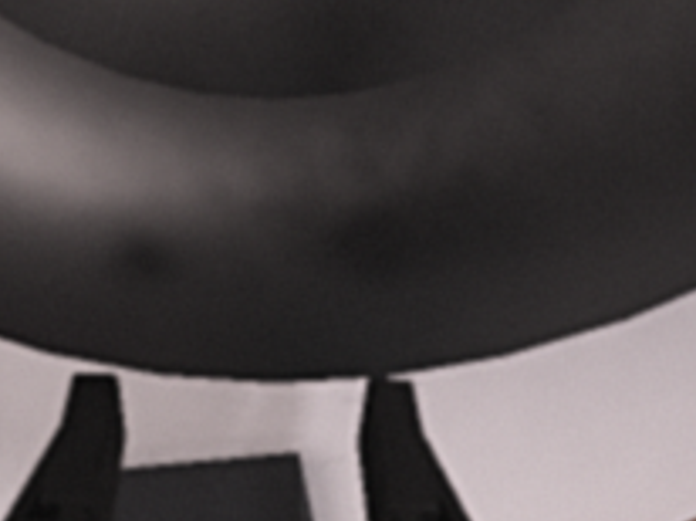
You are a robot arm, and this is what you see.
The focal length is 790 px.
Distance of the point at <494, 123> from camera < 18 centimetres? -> Yes
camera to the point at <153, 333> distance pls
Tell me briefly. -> 14.2 centimetres.
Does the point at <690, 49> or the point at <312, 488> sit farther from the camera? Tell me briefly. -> The point at <312, 488>, by depth.
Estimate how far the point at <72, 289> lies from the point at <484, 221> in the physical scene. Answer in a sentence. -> They're about 7.3 centimetres apart.
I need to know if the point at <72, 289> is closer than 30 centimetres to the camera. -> Yes
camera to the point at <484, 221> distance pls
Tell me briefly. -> Around 13.7 centimetres.
